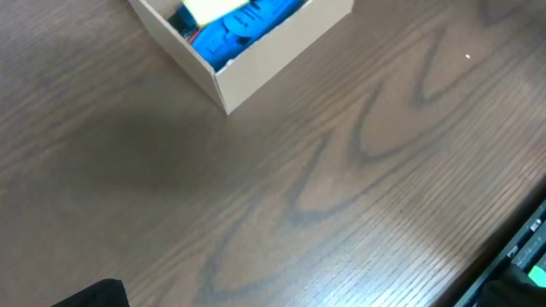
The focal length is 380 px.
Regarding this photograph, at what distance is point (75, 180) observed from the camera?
397 millimetres

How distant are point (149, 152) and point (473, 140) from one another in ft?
1.14

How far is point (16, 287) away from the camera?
0.37 m

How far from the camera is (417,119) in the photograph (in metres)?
0.41

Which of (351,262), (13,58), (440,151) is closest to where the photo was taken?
(351,262)

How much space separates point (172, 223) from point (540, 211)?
1.223 feet

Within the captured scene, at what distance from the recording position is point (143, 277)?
37.1cm

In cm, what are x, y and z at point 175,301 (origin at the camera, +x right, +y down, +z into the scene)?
(-9.4, 14.3, 36.5)

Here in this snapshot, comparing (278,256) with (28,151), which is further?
(28,151)

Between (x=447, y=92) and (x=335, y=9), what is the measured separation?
155mm

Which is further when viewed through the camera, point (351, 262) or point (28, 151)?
point (28, 151)

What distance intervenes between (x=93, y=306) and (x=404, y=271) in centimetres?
34.4

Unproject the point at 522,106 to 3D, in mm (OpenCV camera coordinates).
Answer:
(284, -54, 412)

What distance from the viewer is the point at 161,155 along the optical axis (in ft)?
1.32

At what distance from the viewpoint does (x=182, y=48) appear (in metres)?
0.33

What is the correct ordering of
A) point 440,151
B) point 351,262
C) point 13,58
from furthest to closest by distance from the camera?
point 13,58 → point 440,151 → point 351,262

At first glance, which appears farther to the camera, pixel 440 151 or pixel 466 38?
pixel 466 38

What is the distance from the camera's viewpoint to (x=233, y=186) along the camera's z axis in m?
0.39

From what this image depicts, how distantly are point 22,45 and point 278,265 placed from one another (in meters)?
0.37

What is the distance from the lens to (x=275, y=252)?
375mm

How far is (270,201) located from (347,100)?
5.50 inches

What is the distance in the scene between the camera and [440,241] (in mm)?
375

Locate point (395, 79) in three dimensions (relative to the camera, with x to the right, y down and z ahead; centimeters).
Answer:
(13.8, -8.3, 42.1)
